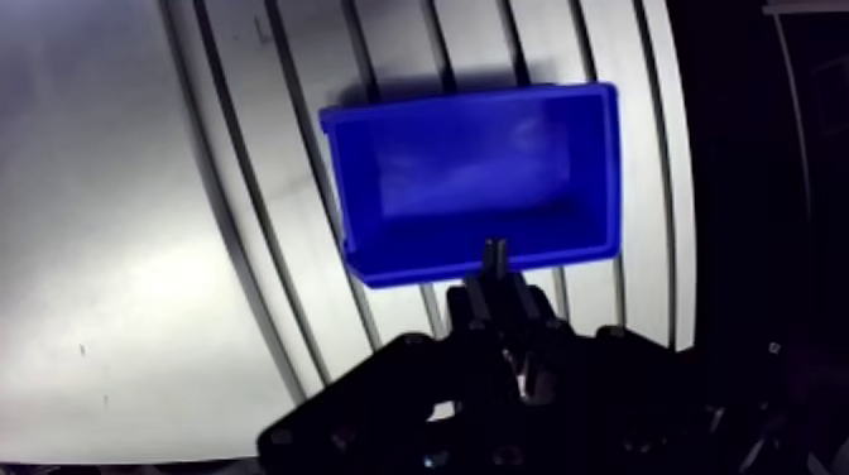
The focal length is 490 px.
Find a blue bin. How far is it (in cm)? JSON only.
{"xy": [466, 168], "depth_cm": 32.7}
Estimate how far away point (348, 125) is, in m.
0.292
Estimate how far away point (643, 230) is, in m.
0.344
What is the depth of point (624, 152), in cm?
32.4
